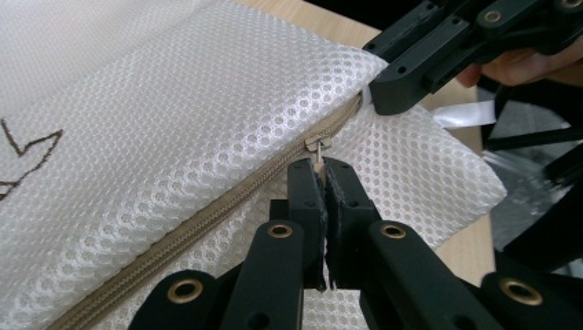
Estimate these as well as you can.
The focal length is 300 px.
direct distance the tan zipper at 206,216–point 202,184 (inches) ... 0.5
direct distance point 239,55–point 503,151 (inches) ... 58.2
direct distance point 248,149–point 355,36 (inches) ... 9.7
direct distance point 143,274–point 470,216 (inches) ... 4.7
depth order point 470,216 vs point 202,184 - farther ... point 470,216
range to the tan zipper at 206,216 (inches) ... 3.4
